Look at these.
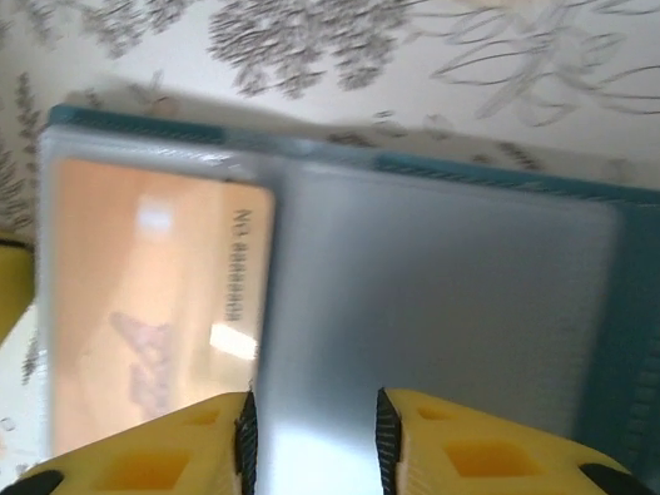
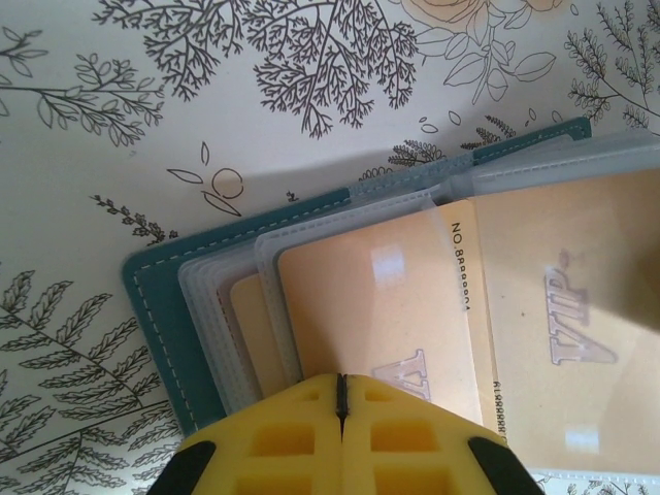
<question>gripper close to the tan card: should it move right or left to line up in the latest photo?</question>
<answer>right</answer>
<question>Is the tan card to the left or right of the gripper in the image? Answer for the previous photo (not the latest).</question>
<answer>left</answer>
